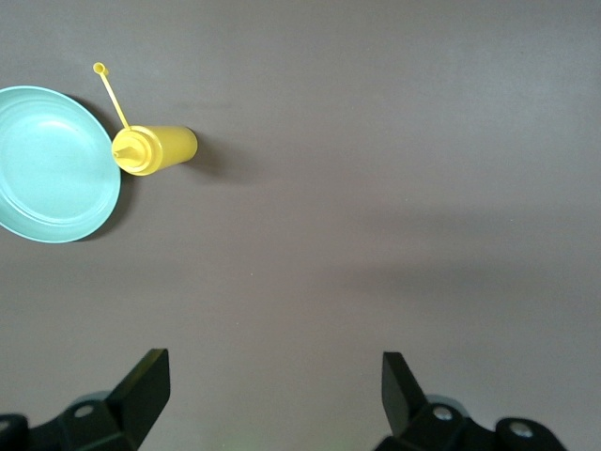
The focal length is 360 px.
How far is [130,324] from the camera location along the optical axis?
0.547m

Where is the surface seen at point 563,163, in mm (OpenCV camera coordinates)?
(358, -88, 494)

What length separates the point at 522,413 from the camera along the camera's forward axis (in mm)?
597

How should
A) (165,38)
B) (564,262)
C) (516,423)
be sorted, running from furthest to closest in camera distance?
(564,262), (165,38), (516,423)

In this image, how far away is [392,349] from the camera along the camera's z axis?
563 mm

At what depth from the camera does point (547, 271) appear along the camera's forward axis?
1.750 feet

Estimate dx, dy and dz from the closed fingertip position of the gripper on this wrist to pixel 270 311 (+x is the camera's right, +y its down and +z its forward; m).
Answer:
(-0.037, 0.066, 0.380)

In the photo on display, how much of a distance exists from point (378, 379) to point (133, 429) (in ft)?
1.707

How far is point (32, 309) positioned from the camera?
53.8 cm

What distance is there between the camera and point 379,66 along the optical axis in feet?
1.505

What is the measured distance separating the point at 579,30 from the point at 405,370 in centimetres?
53.8

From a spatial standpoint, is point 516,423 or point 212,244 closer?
point 516,423

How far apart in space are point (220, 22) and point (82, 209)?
308 mm

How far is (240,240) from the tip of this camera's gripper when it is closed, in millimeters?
361

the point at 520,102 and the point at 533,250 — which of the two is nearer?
the point at 520,102

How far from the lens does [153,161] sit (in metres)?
0.351

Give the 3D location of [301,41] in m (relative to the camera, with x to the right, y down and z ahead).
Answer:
(-0.002, -0.231, 0.450)

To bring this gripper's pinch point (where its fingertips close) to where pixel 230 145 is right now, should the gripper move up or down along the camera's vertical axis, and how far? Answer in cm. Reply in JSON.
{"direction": "up", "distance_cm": 16.8}

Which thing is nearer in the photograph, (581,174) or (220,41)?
(220,41)

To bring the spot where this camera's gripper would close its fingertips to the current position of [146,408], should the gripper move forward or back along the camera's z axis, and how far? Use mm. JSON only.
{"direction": "back", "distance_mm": 36}

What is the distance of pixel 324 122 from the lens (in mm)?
475

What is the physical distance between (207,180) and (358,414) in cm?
44.3

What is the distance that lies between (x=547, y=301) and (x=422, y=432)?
0.567m

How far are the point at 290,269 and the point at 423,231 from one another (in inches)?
7.72

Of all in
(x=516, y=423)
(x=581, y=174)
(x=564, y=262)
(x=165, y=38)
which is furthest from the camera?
(x=564, y=262)

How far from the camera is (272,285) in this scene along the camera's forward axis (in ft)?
1.747

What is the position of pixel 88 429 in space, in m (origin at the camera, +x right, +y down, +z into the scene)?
(-0.058, 0.054, 0.097)
